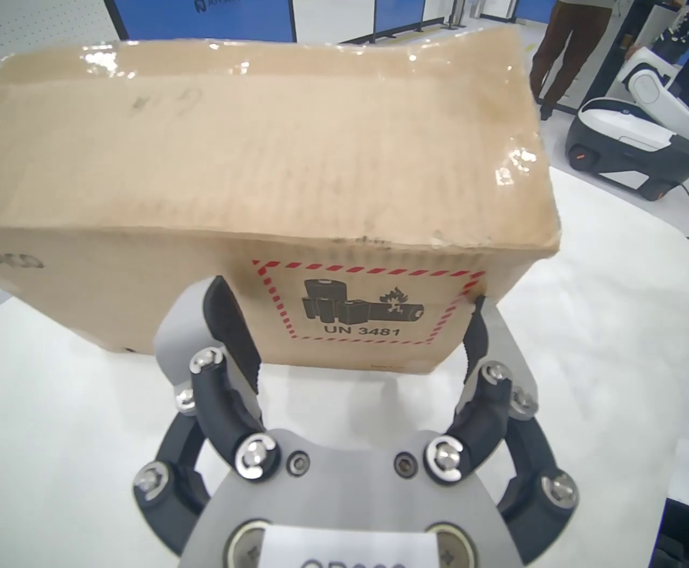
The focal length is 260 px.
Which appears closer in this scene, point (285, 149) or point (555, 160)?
point (285, 149)

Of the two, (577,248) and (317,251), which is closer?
(317,251)

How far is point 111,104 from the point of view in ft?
0.371

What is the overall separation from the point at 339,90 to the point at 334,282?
0.305 ft

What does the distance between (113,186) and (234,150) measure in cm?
5.1

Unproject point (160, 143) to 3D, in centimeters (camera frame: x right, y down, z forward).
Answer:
(-8.2, -6.1, 10.6)

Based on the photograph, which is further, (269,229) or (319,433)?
(319,433)

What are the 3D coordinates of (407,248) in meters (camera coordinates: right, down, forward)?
(0.021, -0.013, 0.096)

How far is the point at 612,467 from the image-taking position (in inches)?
6.68

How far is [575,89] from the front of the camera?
188.7 cm

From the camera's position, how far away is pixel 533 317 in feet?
0.811

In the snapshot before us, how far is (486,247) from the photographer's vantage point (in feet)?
0.313

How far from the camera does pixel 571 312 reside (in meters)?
0.251

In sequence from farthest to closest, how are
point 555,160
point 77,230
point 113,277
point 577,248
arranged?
point 555,160 > point 577,248 > point 113,277 > point 77,230

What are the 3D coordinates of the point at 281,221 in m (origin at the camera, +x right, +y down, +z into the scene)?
(-0.026, -0.024, 0.096)

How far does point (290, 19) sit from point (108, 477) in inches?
123.33

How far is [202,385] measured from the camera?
74 millimetres

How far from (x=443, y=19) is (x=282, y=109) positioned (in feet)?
19.164

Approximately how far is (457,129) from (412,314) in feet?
0.289

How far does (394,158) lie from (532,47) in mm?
5196

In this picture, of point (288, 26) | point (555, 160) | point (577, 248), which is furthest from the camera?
point (288, 26)

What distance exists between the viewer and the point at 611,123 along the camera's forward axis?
1268 mm

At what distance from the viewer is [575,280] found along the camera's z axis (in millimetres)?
273
